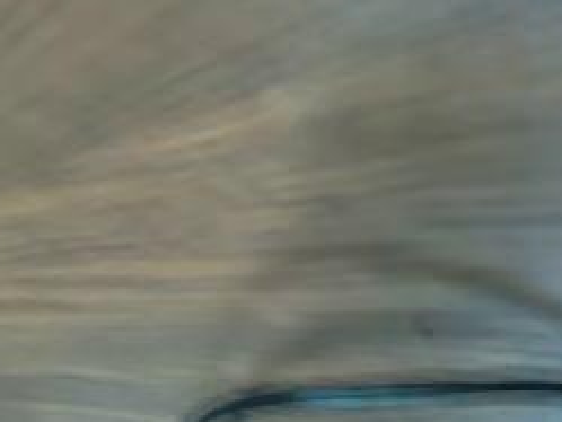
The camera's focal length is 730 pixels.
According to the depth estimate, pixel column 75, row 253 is 22 centimetres from the camera.
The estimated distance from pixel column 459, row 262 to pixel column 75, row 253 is 12 centimetres.
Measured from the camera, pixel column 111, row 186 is 20 centimetres away.
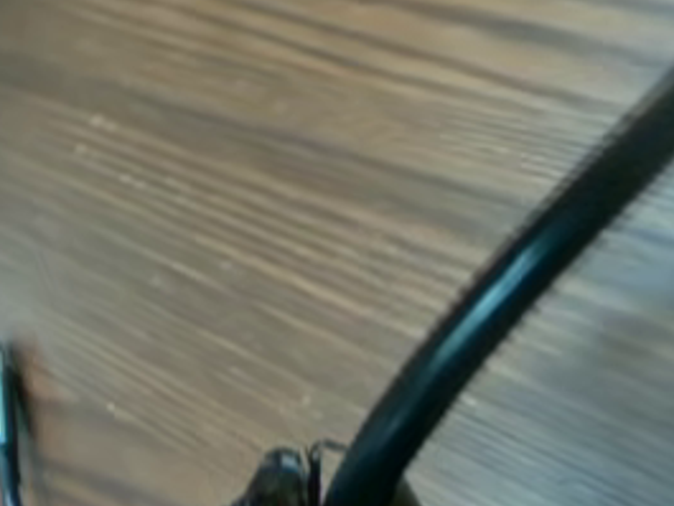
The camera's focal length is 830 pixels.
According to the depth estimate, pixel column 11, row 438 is 26 centimetres from the camera.
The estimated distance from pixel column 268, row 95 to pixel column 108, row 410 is 10 centimetres.
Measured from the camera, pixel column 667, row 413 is 15 centimetres away.
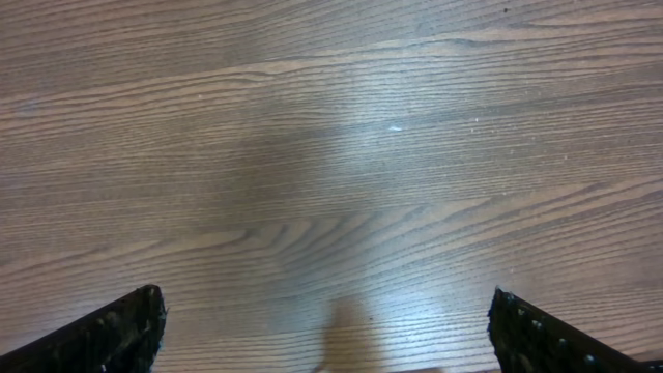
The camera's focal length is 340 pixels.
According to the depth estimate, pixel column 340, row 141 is 34 centimetres from the camera.
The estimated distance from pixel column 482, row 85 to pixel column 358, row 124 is 13 centimetres.
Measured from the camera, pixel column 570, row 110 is 33 centimetres away.
